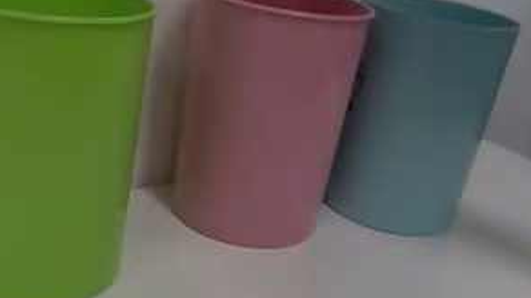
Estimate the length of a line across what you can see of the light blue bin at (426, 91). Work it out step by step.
Physical span ≈ 23.9 cm
Opposite edges: (394, 231), (443, 0)
Span in pixels = √((443 − 394)² + (231 − 0)²) = 236 px
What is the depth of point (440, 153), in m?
0.647
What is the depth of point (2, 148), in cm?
45.3
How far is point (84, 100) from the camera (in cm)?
44.5
